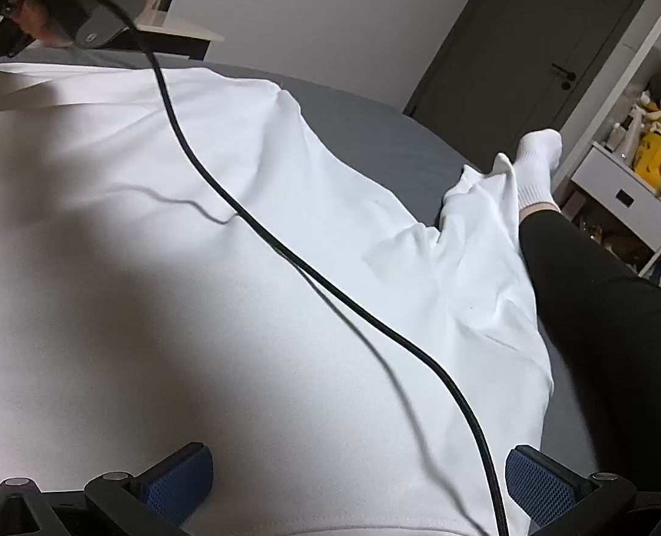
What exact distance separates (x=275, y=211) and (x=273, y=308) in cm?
9.6

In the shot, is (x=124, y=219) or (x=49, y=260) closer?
(x=49, y=260)

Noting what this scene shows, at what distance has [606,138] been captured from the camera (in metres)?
1.509

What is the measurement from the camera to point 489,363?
0.834 feet

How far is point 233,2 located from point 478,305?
1.760m

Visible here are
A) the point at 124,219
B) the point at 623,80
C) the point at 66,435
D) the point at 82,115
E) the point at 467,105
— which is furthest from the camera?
the point at 467,105

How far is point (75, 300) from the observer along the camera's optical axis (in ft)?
0.559

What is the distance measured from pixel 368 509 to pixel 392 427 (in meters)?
0.046

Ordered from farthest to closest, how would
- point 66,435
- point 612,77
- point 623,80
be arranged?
point 612,77
point 623,80
point 66,435

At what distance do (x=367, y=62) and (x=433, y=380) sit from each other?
7.599 feet

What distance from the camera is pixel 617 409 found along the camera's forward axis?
28.1 centimetres

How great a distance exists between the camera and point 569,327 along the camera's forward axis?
1.184ft

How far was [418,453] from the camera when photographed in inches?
7.23

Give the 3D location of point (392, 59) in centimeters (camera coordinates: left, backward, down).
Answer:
(-31.5, -230.9, -117.0)

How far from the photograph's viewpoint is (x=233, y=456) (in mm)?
147

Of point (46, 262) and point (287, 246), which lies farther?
point (287, 246)

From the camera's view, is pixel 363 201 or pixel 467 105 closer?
pixel 363 201

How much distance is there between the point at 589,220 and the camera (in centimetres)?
165.2

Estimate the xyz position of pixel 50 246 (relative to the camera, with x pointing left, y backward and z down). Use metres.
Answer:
(0.134, -0.188, -0.015)

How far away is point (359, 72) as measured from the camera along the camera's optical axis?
2253mm

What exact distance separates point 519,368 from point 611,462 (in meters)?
0.108

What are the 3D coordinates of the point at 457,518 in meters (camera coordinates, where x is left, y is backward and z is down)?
(-0.052, -0.162, 0.103)

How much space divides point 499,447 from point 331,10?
211.3 centimetres
